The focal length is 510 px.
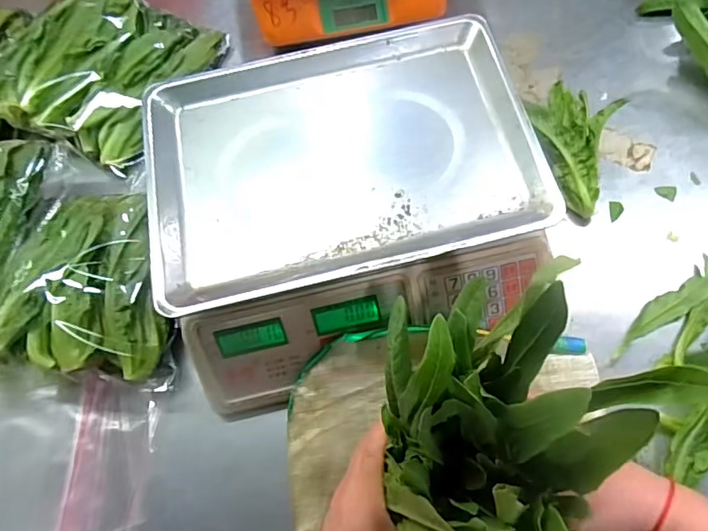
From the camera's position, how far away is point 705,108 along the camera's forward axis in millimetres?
570

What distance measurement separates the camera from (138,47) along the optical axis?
0.634m

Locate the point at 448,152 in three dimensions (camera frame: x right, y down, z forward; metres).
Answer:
(0.087, -0.102, 0.460)

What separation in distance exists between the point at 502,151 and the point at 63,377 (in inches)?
17.33

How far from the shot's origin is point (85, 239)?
20.16 inches

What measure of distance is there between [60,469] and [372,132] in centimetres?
42.4

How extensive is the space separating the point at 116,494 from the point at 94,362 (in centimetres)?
11.9

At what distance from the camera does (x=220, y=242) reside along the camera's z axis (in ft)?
1.490

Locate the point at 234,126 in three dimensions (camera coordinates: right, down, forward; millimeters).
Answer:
(-109, -131, 500)

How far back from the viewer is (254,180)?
481mm

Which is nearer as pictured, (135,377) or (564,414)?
(564,414)

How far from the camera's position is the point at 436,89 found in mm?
488

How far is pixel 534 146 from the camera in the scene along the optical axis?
0.437 meters

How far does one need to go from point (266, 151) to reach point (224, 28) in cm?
30.2

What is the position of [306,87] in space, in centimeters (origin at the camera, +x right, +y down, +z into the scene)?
(-4.4, -17.3, 51.2)

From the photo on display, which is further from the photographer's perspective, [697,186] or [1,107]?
[1,107]

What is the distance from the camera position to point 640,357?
0.464 metres

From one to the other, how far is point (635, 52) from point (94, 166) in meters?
0.663

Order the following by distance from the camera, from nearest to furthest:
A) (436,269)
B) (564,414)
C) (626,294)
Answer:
(564,414) < (436,269) < (626,294)

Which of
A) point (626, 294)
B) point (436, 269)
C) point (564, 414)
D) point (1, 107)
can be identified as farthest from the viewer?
point (1, 107)

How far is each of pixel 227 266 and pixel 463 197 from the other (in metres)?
0.210

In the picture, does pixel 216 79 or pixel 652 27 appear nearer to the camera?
pixel 216 79

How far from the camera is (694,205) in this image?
0.519 m
